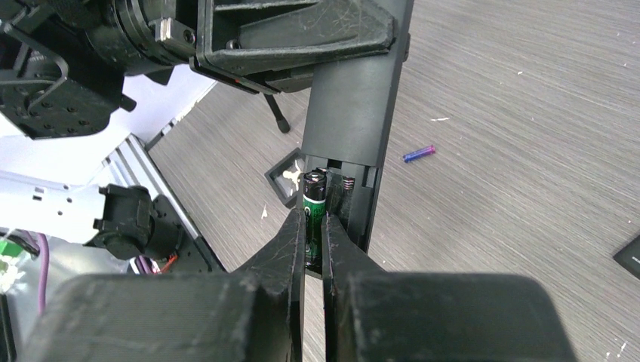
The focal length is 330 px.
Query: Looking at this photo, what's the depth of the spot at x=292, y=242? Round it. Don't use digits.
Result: Ten centimetres
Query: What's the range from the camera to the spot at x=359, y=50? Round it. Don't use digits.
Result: Thirteen centimetres
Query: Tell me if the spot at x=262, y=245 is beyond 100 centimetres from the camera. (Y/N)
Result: N
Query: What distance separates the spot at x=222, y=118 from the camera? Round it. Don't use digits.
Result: Sixty-three centimetres
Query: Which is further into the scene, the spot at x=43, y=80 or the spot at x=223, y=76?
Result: The spot at x=43, y=80
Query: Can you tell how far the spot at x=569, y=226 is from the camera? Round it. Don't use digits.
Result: Thirty-five centimetres
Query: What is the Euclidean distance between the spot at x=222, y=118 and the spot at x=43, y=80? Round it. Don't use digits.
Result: Forty-three centimetres
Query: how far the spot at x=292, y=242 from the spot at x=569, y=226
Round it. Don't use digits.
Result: Thirty-eight centimetres
